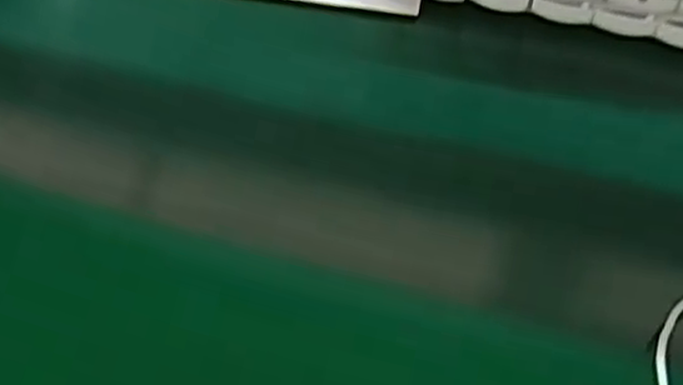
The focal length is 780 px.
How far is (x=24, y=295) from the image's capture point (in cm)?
53.8

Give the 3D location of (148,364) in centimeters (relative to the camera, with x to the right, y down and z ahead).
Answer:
(-15.6, 13.9, 60.6)

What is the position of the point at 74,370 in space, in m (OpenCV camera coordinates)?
(-0.204, 0.136, 0.565)

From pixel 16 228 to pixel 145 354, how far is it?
0.485ft

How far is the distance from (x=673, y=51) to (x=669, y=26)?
0.66 inches

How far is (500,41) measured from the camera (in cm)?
57.0

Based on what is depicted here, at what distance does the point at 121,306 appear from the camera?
59.4 cm

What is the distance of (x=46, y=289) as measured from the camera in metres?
0.551

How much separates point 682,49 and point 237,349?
0.392 meters

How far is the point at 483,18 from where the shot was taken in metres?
0.566

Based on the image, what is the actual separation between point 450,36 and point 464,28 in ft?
0.036

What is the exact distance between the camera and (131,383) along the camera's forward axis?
1.958 feet

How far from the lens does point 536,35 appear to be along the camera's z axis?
562mm

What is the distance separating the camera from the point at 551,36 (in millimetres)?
561

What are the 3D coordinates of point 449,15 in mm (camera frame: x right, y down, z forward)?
(74, -124, 569)

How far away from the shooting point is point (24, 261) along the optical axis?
0.539 m
